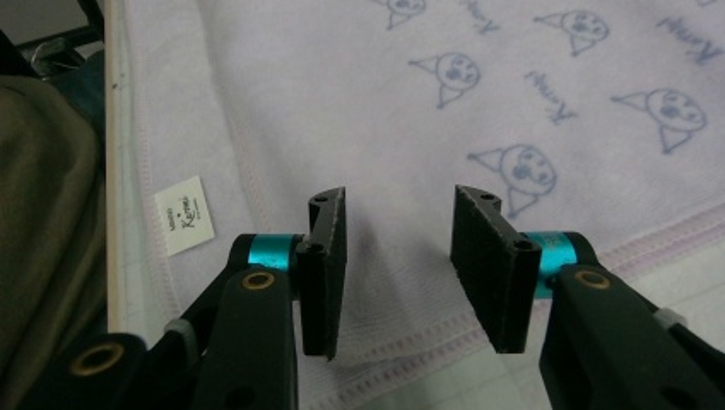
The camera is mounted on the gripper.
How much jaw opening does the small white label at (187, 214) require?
About 2.3 centimeters, judging by the image.
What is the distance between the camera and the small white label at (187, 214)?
The camera is 17.3 centimeters from the small white label at (187, 214).
